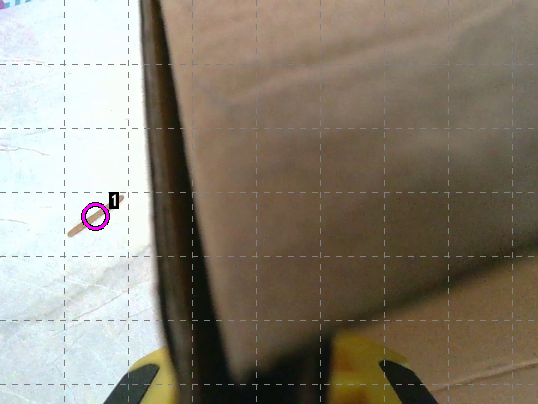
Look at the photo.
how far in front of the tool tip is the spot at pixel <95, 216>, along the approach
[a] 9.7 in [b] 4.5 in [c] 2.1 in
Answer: [b]
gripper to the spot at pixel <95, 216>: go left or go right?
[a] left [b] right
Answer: [a]
